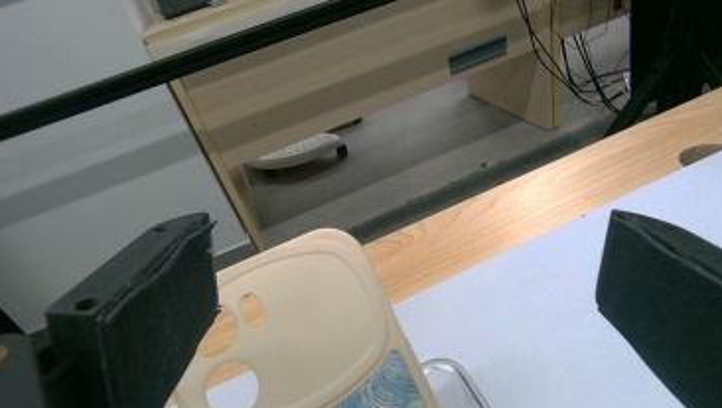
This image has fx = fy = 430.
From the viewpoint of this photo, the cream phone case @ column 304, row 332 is 15 cm away.
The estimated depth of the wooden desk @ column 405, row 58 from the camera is 133 cm.
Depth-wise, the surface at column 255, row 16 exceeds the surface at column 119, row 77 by 27 cm.
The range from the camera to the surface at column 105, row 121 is 110 cm.
